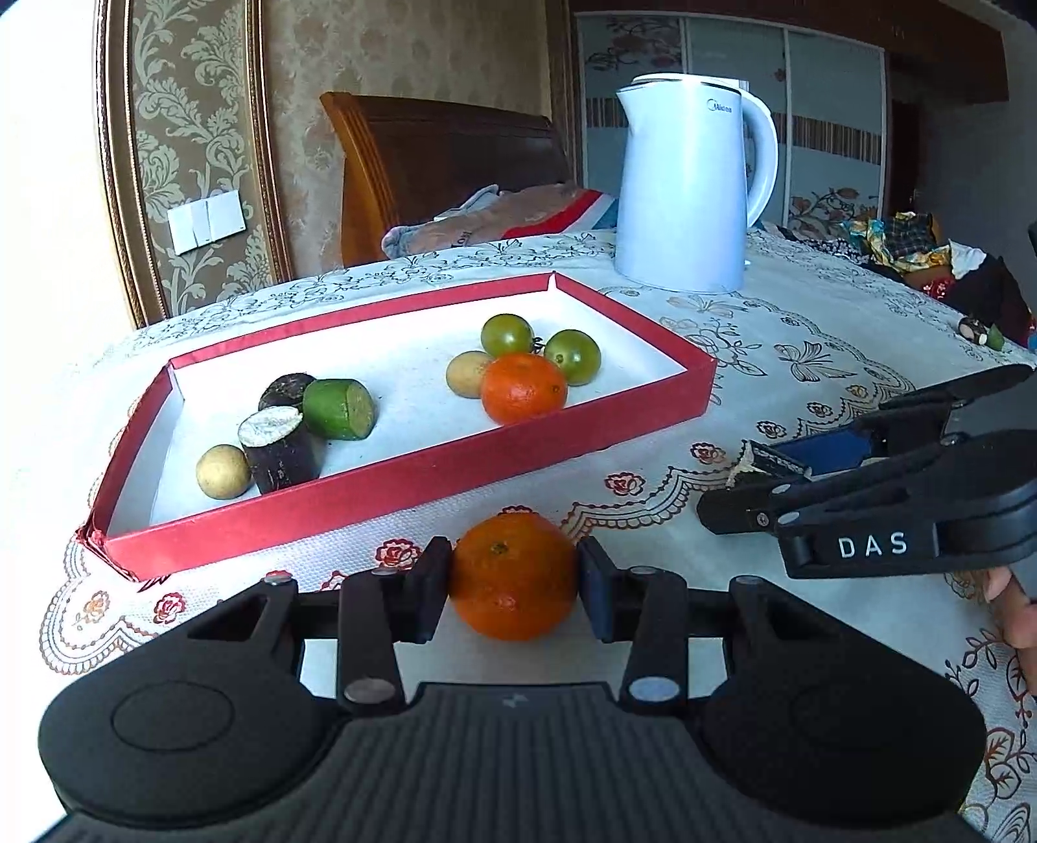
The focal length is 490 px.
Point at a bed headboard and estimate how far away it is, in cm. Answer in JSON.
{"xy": [448, 163], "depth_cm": 138.6}
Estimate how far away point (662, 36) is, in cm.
250.5
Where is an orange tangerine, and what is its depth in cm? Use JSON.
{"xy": [512, 574], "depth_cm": 13.0}
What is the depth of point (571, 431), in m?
0.22
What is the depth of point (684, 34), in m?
2.44
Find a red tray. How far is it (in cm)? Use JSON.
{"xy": [402, 484], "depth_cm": 19.6}
